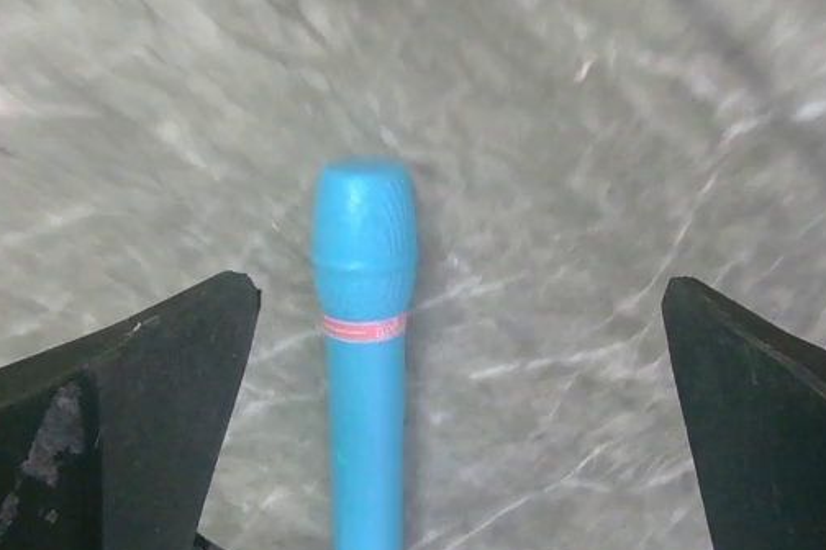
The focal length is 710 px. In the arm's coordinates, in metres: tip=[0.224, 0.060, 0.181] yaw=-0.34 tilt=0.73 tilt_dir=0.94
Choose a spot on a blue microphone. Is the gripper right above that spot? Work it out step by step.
Blue microphone: at (364, 202)
Spot straight below the gripper: (382, 189)
Gap right in the picture ≈ -0.007 m
Gap up in the picture ≈ -0.005 m
Picture right, in the arm's axes = (cos(yaw), sin(yaw)) = (cos(-0.34), sin(-0.34)) = (0.943, -0.333)
Picture up, in the arm's axes = (-sin(yaw), cos(yaw)) = (0.333, 0.943)
Move = gap right × picture right + gap up × picture up = -0.007 × (0.943, -0.333) + (-0.005) × (0.333, 0.943) = (-0.008, -0.002) m
New position = tip + move = (0.224, 0.060) + (-0.008, -0.002) = (0.216, 0.058) m
Length of the move = √((-0.008)² + (-0.002)²) = 0.008 m
Lined up (within 0.02 m)? 0.008 < 0.02, so yes
